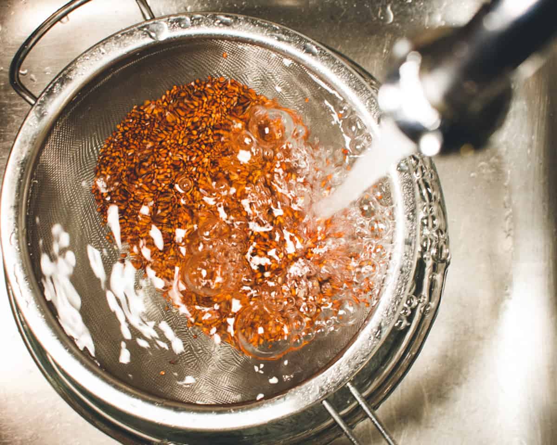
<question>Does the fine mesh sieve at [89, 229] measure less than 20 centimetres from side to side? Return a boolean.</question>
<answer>True</answer>
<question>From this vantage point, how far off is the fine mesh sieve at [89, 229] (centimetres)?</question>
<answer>28.1 centimetres.</answer>
